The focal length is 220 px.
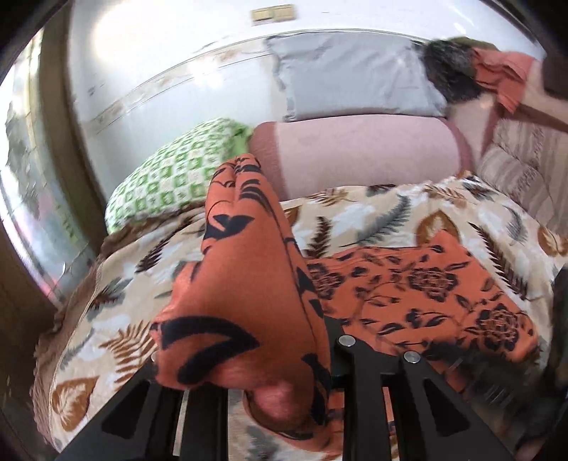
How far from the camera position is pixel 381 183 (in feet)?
1.900

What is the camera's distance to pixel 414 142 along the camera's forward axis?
54.0 cm

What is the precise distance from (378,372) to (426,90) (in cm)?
92.9

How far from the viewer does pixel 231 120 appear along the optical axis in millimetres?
696

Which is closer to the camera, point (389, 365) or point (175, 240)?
point (389, 365)

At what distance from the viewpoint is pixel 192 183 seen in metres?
0.520

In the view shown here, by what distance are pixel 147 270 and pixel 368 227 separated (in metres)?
0.489

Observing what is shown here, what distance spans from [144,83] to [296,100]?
0.708 m

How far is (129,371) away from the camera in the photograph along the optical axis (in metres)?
0.213

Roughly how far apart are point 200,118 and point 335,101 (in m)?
0.542

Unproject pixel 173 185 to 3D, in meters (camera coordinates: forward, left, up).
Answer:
(0.524, 0.299, 0.160)

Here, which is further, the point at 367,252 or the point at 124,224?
the point at 124,224

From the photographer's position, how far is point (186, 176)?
520 mm

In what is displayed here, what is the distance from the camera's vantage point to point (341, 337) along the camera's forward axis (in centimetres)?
8.1

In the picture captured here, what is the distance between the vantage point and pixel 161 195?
526mm

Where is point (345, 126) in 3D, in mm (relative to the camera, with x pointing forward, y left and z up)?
(573, -189, 358)

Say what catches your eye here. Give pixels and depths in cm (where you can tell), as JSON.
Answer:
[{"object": "window", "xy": [32, 177]}, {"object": "pink bolster", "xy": [355, 156], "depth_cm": 56.4}, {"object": "grey pillow", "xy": [348, 78], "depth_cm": 55.0}, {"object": "leaf-print bedspread", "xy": [372, 213], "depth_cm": 44.8}, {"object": "green-and-white checked pillow", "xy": [170, 177], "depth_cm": 52.5}]

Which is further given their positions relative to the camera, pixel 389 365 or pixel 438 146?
pixel 438 146
